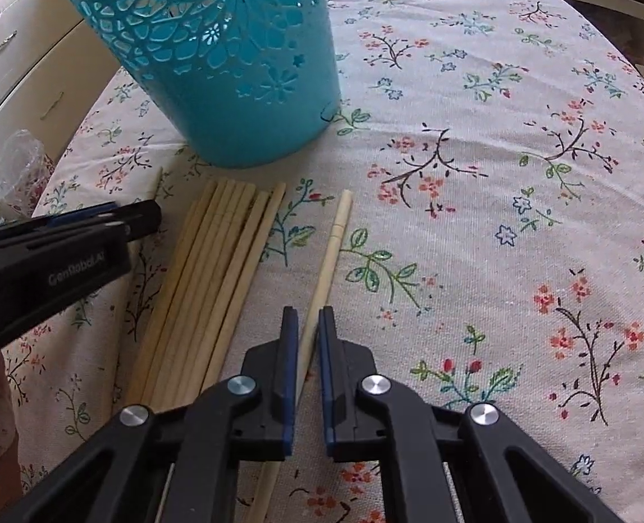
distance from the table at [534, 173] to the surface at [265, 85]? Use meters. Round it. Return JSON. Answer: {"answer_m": 0.13}
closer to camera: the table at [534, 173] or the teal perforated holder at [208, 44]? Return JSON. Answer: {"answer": "teal perforated holder"}
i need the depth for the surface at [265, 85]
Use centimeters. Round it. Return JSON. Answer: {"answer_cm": 14}
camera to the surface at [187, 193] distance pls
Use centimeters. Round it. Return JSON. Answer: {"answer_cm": 18}
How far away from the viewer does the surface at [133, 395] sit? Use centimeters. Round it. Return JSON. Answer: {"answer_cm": 13}
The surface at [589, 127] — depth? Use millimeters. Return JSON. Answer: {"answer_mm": 140}
